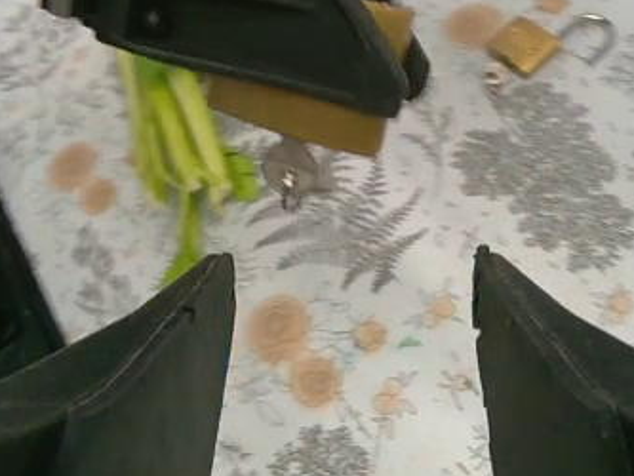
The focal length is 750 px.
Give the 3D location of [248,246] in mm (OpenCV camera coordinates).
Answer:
(-42, 5, 476)

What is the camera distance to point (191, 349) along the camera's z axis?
0.112 meters

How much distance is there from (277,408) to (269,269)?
84mm

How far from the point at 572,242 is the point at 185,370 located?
341mm

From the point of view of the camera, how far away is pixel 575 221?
1.356 ft

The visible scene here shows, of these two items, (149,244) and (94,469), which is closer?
(94,469)

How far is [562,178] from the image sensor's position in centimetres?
42.7

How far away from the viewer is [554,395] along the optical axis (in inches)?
3.42

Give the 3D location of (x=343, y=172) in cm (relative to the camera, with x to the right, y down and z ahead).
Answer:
(1.7, -4.2, 47.6)

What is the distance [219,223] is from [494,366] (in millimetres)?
376

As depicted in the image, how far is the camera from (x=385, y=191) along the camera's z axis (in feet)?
1.511

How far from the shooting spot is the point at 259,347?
0.445m

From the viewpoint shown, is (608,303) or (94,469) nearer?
(94,469)

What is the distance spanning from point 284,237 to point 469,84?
0.503 feet

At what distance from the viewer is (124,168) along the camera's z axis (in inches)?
21.10

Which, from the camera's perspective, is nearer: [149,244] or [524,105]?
[524,105]

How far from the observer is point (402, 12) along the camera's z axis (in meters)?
0.205

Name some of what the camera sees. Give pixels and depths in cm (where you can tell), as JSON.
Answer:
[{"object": "key", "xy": [294, 166]}, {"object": "brass padlock", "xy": [324, 111], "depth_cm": 21.7}]
